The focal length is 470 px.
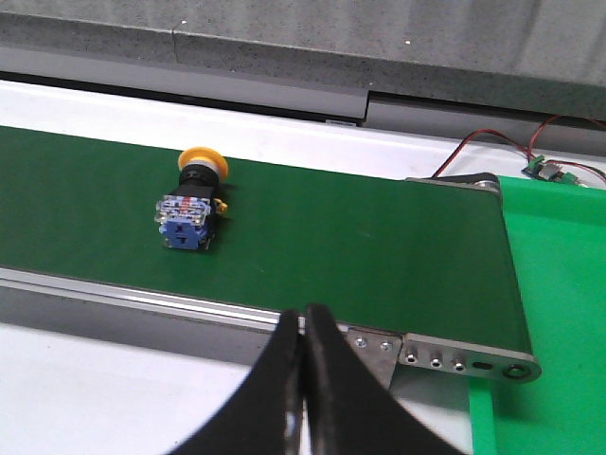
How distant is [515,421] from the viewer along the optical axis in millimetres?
313

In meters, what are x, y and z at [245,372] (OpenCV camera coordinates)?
(-0.039, 0.111, 0.335)

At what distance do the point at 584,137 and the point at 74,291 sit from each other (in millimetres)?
539

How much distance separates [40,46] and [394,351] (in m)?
0.540

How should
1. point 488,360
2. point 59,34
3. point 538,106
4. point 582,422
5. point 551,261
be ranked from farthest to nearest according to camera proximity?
1. point 59,34
2. point 538,106
3. point 551,261
4. point 582,422
5. point 488,360

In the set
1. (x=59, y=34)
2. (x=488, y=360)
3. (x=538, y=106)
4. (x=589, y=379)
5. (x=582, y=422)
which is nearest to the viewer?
(x=488, y=360)

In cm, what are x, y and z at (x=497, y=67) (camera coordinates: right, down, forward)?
(20.6, -15.5, 49.0)

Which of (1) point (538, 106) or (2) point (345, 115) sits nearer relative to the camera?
(1) point (538, 106)

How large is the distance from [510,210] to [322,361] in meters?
0.427

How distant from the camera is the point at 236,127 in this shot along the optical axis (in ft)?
1.828

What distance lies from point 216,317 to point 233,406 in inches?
9.22

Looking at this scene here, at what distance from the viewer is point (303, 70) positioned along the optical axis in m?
0.516

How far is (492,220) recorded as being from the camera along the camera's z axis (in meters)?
0.358

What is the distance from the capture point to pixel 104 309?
32.0cm

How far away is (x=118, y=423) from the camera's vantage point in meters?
0.304

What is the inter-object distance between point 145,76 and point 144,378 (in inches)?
15.28

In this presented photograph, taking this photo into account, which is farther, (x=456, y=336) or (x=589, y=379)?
(x=589, y=379)

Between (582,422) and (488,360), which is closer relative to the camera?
(488,360)

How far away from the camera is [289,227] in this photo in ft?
1.138

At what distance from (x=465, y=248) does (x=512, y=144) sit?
271mm

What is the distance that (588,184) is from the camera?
1.636 ft

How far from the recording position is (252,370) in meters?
0.084

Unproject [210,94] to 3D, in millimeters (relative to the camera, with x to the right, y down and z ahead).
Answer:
(-111, -152, 582)
